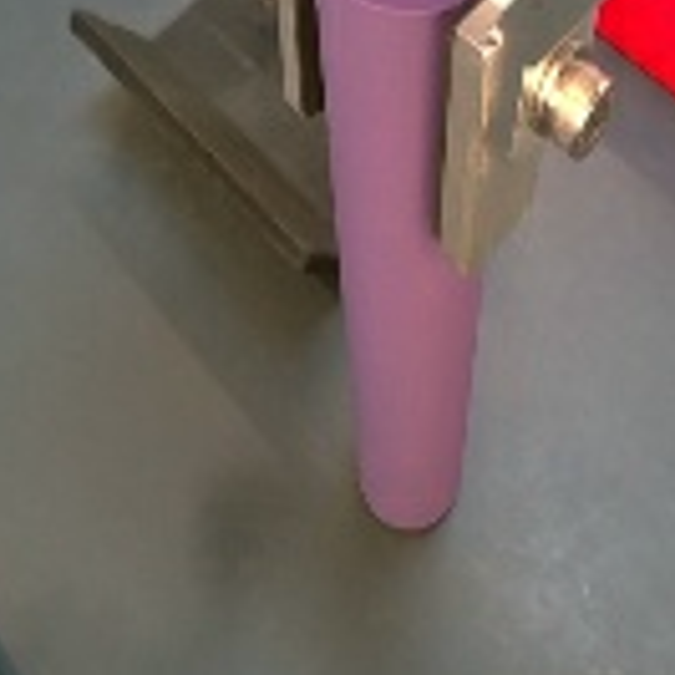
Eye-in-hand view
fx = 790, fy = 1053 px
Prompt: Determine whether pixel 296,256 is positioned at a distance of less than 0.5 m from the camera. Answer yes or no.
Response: yes

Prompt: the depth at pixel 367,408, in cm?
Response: The depth is 20.0 cm.

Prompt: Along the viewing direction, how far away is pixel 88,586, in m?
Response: Looks like 0.238 m.

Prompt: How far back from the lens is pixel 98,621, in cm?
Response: 23.4 cm, roughly.

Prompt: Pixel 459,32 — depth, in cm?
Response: About 10.8 cm from the camera.

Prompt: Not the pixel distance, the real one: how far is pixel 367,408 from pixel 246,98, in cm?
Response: roughly 13.7 cm

